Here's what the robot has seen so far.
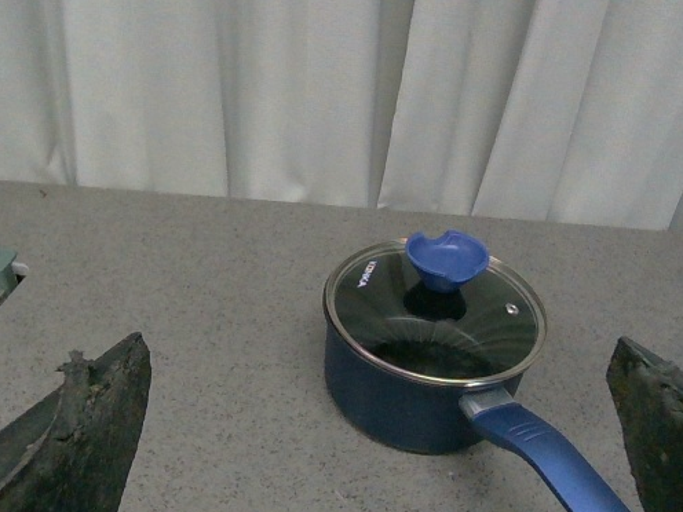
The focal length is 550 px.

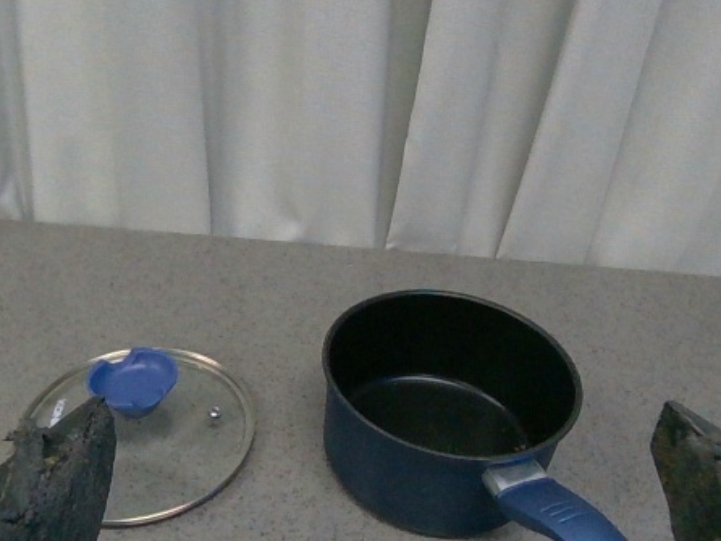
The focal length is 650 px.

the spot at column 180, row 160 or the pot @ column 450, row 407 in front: the pot @ column 450, row 407
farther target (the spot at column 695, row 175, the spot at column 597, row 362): the spot at column 695, row 175
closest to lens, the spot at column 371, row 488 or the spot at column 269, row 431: the spot at column 371, row 488
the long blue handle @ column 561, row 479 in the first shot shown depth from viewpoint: 294 mm
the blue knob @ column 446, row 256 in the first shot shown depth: 411 mm
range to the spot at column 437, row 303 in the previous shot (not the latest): 429 mm
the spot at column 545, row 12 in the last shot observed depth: 617 mm
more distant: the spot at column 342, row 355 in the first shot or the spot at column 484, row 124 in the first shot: the spot at column 484, row 124 in the first shot
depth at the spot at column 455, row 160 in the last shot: 673 mm
